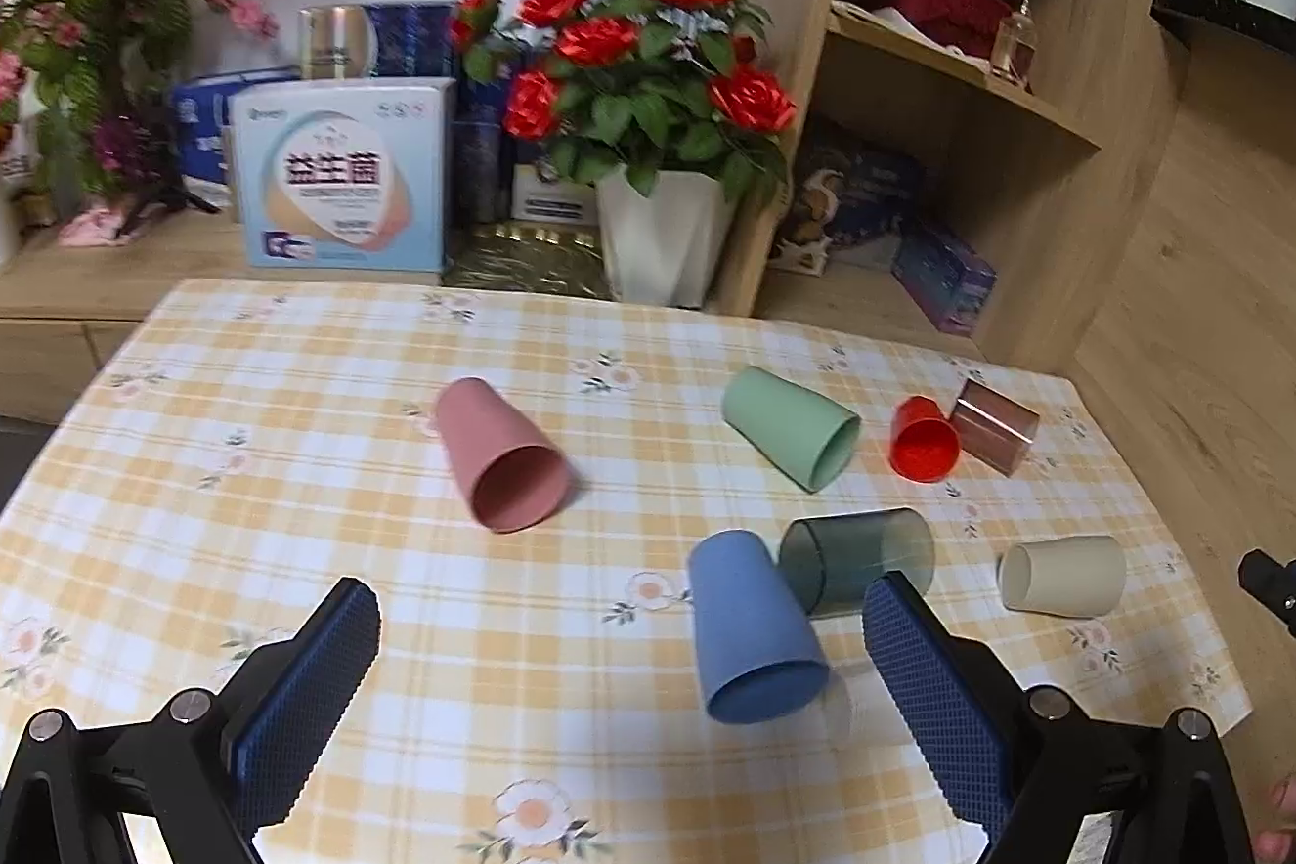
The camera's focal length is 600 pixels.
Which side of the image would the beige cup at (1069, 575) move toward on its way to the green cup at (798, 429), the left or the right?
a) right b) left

b) left

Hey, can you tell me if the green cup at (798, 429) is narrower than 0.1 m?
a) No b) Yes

b) Yes

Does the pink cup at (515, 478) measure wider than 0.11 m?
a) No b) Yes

a) No

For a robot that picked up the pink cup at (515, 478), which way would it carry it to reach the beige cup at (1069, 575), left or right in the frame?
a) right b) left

a) right

